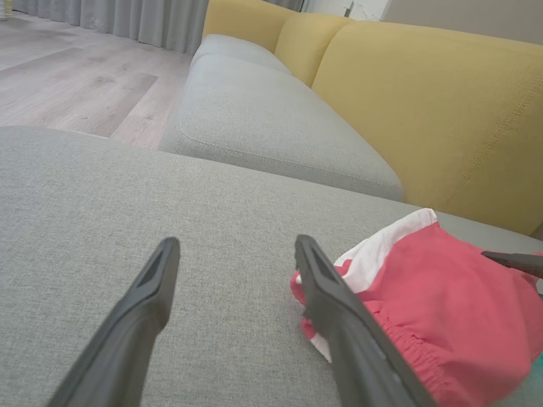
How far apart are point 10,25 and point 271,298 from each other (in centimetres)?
334.7

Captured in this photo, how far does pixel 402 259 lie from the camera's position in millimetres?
282

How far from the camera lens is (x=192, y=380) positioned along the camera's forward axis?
15.9 cm

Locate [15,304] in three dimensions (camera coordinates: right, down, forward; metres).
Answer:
(-0.157, 0.062, 0.156)

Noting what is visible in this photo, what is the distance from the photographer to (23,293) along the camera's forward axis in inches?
6.44

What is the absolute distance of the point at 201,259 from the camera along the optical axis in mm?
234

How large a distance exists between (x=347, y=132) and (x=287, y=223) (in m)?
0.621

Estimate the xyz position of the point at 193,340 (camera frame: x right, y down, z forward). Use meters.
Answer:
(-0.049, 0.087, 0.177)

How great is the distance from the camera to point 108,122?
1257mm

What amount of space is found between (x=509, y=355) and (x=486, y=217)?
600mm

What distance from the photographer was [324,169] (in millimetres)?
635

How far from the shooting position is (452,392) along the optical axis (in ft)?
0.507

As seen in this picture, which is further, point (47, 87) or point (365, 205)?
point (47, 87)

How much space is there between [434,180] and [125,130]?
1.170 m

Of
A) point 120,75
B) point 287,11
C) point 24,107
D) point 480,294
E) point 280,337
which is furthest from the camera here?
point 287,11

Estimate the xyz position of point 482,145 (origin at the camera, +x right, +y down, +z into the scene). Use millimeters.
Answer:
(415, -115, 629)

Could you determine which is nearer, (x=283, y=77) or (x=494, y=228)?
(x=494, y=228)

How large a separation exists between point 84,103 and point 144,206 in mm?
1410

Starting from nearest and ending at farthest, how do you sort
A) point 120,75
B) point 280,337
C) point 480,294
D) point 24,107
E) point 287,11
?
point 280,337 → point 480,294 → point 24,107 → point 120,75 → point 287,11

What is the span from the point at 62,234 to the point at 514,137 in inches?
29.49

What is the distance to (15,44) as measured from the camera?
1824mm

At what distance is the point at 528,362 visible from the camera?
0.193m

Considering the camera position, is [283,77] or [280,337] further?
[283,77]
